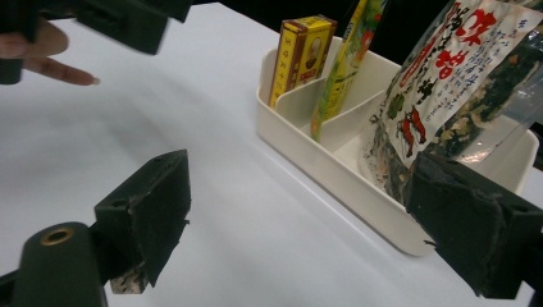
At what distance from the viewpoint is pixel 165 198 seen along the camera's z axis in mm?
78

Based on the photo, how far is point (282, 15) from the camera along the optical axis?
1514mm

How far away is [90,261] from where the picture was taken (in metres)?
0.053

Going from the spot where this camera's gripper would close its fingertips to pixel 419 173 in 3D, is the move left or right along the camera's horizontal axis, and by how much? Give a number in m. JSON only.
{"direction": "right", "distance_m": 0.035}

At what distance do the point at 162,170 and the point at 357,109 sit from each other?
25.0 cm

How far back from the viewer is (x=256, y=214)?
0.807ft

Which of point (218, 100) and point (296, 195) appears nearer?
point (296, 195)

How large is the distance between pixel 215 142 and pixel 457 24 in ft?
0.781

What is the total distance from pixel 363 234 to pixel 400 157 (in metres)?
0.075

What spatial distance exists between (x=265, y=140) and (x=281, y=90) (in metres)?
0.058

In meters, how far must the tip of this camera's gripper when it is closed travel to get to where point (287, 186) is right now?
0.165

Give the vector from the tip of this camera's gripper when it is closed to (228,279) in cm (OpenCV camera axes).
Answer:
(-4.0, 8.5, 8.9)

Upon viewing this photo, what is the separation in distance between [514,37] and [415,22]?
6.625ft

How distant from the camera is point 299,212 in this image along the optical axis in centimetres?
25.4

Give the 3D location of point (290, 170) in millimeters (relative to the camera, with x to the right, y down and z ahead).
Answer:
(20, 19, 290)

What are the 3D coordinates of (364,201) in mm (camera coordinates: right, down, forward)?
(80, 42, 240)

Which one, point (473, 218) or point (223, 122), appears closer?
point (473, 218)

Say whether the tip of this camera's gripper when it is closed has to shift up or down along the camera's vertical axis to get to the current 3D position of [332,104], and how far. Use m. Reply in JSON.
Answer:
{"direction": "up", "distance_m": 0.051}

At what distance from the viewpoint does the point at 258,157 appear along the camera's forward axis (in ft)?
0.973

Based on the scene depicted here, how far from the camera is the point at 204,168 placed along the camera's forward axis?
274 millimetres

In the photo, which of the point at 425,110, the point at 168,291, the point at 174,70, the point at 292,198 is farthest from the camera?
the point at 174,70

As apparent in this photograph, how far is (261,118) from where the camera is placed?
29.4 centimetres

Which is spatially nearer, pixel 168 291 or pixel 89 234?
pixel 89 234

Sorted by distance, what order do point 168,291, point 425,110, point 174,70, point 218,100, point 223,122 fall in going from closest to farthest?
point 168,291
point 425,110
point 223,122
point 218,100
point 174,70

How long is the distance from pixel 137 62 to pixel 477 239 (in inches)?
17.14

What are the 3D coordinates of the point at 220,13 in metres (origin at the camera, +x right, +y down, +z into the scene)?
(-0.108, -0.301, 0.598)

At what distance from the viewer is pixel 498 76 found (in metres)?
0.165
